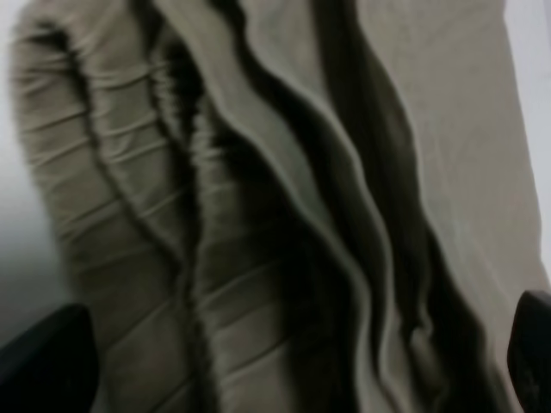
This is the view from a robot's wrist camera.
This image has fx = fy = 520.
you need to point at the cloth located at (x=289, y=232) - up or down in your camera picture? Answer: up
